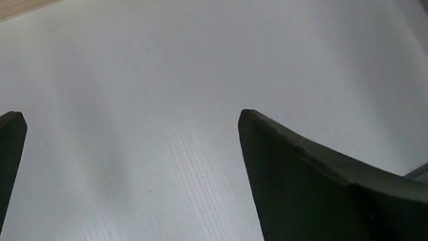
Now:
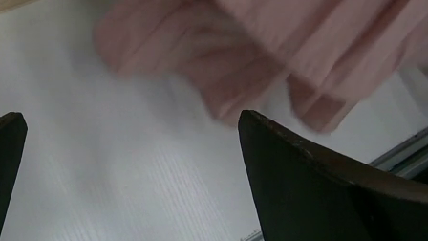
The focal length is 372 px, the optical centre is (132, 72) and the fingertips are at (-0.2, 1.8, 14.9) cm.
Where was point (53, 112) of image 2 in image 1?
[72, 113]
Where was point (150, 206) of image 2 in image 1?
[174, 210]
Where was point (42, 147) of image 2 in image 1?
[61, 148]
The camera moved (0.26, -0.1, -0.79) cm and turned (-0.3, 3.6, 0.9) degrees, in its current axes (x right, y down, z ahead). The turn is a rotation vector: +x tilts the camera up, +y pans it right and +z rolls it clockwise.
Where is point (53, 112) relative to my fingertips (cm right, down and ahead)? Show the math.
Same point in image 1: (72, 113)
Lens distortion: small
Without the rotation = (72, 113) rotated by (0.3, -3.6, -0.9) degrees = (48, 113)
Disparity in x = 48 - 53 = -5 px, too small to triangulate
Estimated depth ≈ 36.4 cm
Right of the camera = (x - centre x) · depth / focal length = (53 - 132) · 36.4 / 372 = -7.7 cm
Down from the camera = (y - centre y) · depth / focal length = (112 - 72) · 36.4 / 372 = 3.9 cm
From the fingertips = (right, down, depth) - fingertips = (-7.7, 3.9, 36.4) - (-0.2, 1.8, 14.9) = (-7.5, 2.1, 21.5) cm
Between the fingers? no
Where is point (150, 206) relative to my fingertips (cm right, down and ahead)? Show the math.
Same point in image 1: (174, 210)
Lens distortion: small
Without the rotation = (174, 210) rotated by (0.3, -3.6, -0.9) degrees = (153, 207)
Disparity in x = 153 - 150 = 3 px, too small to triangulate
Estimated depth ≈ 36.3 cm
Right of the camera = (x - centre x) · depth / focal length = (150 - 132) · 36.3 / 372 = 1.8 cm
Down from the camera = (y - centre y) · depth / focal length = (206 - 72) · 36.3 / 372 = 13.1 cm
From the fingertips = (right, down, depth) - fingertips = (1.8, 13.1, 36.3) - (-0.2, 1.8, 14.9) = (2.0, 11.3, 21.4) cm
Between the fingers? no
